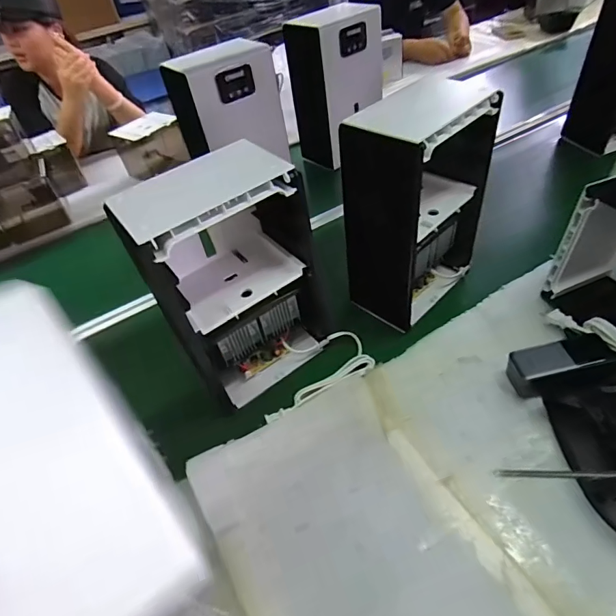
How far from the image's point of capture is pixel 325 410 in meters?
0.632

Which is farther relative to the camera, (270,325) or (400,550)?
(270,325)

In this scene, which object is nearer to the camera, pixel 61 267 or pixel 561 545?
pixel 561 545

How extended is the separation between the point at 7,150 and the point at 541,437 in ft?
4.758

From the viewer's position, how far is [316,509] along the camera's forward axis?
53.8cm

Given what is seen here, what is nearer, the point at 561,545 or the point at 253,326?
the point at 561,545

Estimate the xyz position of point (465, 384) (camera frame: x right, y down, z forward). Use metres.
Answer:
(0.246, 0.119, 0.652)

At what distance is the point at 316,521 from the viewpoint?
0.530m

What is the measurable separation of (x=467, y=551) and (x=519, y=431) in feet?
0.631

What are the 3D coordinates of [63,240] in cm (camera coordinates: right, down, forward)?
(-71.6, -19.6, 124.3)

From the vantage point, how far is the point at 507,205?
140.6cm

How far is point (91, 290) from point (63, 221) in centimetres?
22.1

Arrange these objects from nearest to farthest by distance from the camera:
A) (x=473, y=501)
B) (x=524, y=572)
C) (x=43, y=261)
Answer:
(x=524, y=572), (x=473, y=501), (x=43, y=261)

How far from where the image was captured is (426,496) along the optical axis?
0.530m

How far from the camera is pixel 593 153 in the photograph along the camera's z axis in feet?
3.930

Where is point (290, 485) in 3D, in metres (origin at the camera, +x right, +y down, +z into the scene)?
(-0.022, 0.235, 0.560)

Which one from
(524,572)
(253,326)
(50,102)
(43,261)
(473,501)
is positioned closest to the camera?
(524,572)

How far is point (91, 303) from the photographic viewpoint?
4.366 feet

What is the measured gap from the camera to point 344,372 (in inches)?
27.14

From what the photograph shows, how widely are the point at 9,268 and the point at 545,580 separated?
137.2cm

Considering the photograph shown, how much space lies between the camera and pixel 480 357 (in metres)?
0.683

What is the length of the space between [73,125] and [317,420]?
4.355ft

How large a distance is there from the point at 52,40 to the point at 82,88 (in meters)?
0.194
